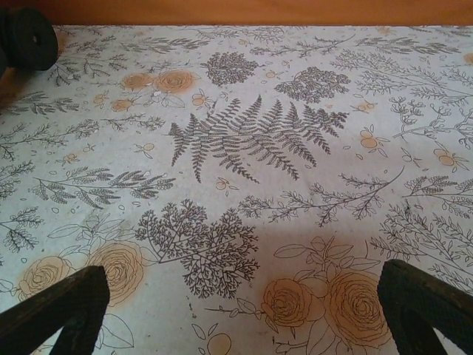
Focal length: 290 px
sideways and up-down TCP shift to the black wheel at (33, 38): Left by 209 mm, then up by 70 mm
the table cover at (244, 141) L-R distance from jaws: Right by 3 mm
